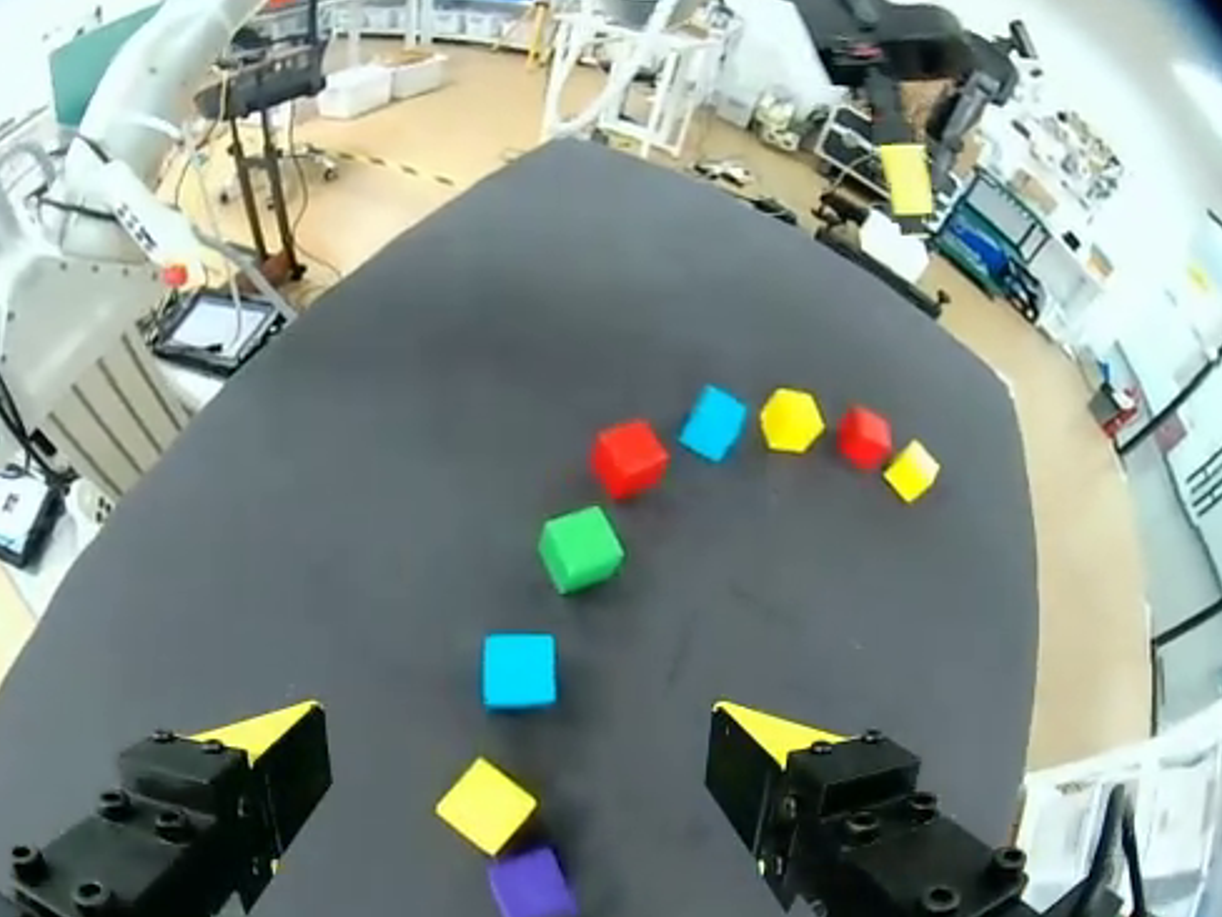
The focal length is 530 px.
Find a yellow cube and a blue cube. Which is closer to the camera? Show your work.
Yellow cube: pixel (489, 805), depth ≈ 19.6 cm
Blue cube: pixel (519, 667), depth ≈ 22.6 cm
Depths: 19.6 < 22.6
Answer: yellow cube
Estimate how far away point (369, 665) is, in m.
0.245
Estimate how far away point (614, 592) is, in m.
0.281
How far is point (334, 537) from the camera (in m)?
0.271
